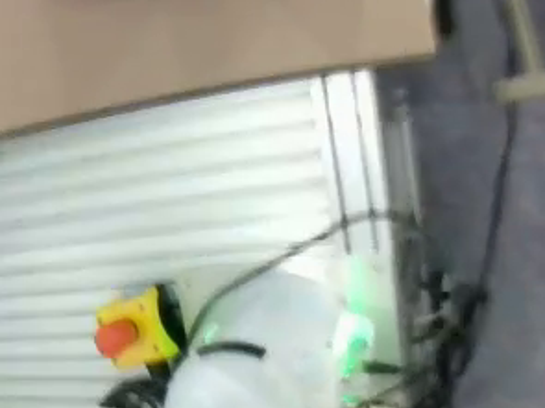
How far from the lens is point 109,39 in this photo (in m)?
0.59

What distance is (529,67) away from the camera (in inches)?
49.15

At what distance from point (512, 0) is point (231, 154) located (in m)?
0.82

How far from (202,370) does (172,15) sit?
301mm

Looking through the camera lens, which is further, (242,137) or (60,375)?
(60,375)

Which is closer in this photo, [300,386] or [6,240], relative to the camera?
[300,386]

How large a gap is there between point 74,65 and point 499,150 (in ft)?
3.23

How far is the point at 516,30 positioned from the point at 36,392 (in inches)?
43.10

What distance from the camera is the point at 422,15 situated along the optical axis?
0.52 meters

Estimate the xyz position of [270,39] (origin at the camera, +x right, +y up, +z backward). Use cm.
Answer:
(0.1, 13.7, -55.0)

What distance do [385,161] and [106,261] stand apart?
0.34 metres

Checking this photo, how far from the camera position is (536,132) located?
4.316 feet

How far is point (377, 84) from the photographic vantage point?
2.236 feet

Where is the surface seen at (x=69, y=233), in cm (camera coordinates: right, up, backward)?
(-24.4, -3.3, -78.7)

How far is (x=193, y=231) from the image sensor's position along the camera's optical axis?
74.3cm

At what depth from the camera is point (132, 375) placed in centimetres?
79.6

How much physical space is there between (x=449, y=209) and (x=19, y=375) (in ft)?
3.02

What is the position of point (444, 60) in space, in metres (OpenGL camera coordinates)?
(0.357, 0.300, -1.344)

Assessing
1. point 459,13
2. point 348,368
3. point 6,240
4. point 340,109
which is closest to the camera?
point 348,368

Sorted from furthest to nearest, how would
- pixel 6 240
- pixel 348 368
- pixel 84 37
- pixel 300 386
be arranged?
pixel 6 240 → pixel 348 368 → pixel 84 37 → pixel 300 386

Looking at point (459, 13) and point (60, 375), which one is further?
point (459, 13)

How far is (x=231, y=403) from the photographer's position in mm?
442

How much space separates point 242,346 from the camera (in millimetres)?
530
